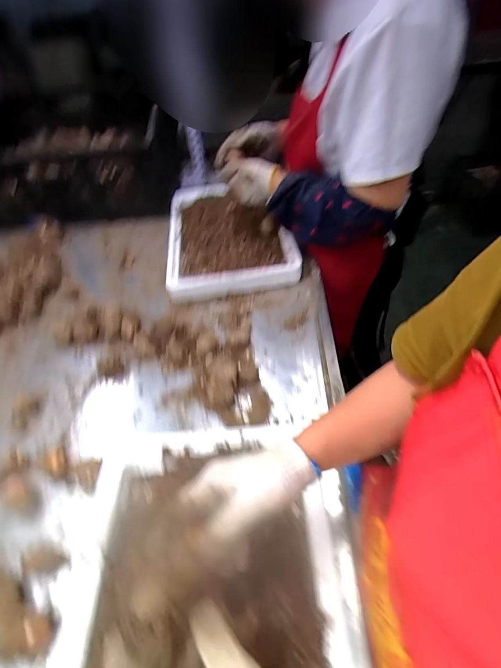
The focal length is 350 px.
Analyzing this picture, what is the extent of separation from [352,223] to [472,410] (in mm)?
458

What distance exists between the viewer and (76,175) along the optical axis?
2.985 feet

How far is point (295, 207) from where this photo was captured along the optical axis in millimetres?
678

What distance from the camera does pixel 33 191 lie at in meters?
0.934

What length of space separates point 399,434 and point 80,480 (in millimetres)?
450

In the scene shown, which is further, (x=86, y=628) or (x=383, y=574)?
(x=86, y=628)

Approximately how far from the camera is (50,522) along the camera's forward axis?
0.489 metres

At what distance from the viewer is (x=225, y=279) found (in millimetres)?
746

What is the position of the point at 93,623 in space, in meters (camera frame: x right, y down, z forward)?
(-0.171, 0.315, 0.377)

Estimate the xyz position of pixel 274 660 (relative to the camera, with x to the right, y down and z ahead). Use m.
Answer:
(0.023, 0.314, 0.333)

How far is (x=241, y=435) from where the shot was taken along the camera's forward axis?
1.632 feet

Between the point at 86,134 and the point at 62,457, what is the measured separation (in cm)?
95.4

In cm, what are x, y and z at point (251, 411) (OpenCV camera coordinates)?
(0.2, 12.8, 57.8)

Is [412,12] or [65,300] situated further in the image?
[65,300]

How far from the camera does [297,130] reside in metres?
0.658

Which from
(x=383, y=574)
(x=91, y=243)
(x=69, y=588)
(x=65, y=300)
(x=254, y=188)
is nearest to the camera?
(x=383, y=574)

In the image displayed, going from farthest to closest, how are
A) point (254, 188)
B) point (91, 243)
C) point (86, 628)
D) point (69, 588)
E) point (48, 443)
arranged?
point (91, 243)
point (254, 188)
point (48, 443)
point (69, 588)
point (86, 628)

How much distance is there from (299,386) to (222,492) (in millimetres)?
316

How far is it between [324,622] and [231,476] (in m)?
0.193

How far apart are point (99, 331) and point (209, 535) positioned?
0.528m

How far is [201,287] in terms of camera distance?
747 millimetres

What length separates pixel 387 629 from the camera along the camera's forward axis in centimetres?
29.0
